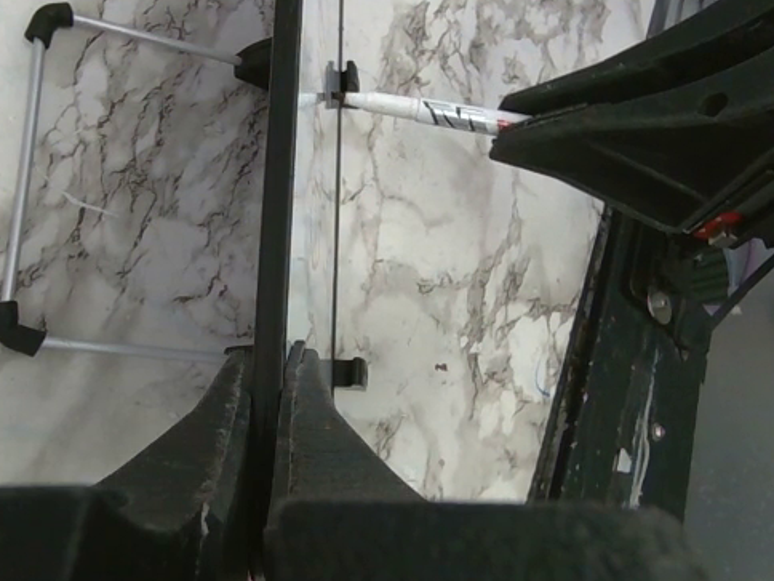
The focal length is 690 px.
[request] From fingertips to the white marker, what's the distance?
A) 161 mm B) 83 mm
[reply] A)
